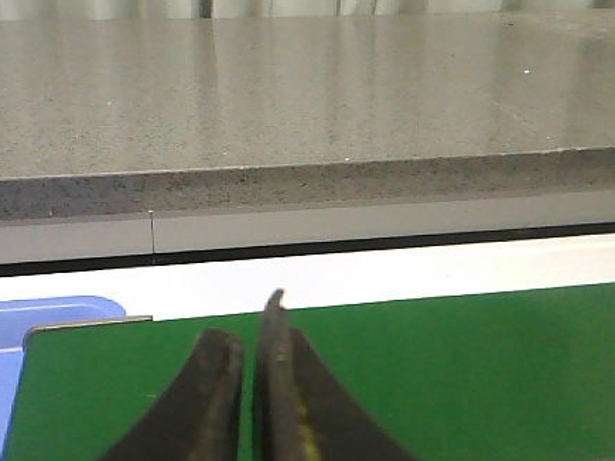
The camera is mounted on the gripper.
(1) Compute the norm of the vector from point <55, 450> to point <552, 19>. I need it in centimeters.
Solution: roughly 104.6 cm
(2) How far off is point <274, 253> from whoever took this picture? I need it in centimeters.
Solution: It's roughly 64.5 cm from the lens.
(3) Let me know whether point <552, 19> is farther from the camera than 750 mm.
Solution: yes
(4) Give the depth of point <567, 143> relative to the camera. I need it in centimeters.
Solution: It's about 66.6 cm away.
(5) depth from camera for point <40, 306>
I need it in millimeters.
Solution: Point <40, 306> sits about 510 mm away.
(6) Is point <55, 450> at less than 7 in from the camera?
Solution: no
